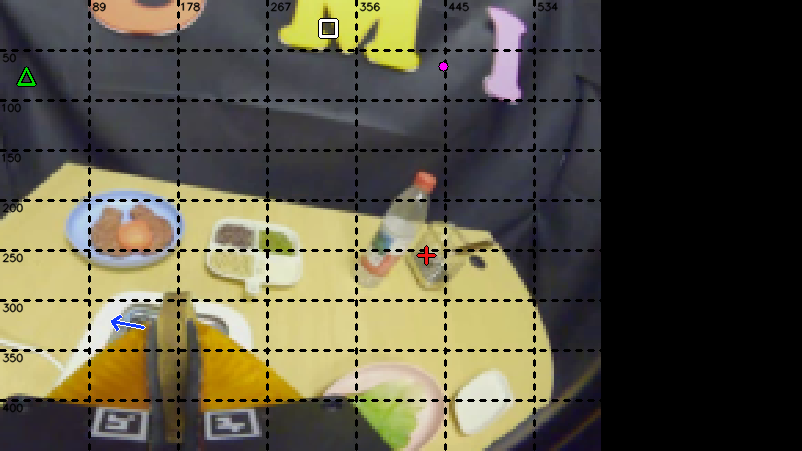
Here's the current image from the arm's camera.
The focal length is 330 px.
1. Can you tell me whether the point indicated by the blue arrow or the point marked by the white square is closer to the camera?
The point indicated by the blue arrow
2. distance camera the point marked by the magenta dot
Roughly 71.7 cm
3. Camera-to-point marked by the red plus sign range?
Roughly 62.3 cm
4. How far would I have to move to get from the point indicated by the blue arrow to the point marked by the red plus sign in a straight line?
Roughly 57.3 cm
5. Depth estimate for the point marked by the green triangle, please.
Roughly 48.8 cm
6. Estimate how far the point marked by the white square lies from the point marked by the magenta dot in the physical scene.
Roughly 33.8 cm
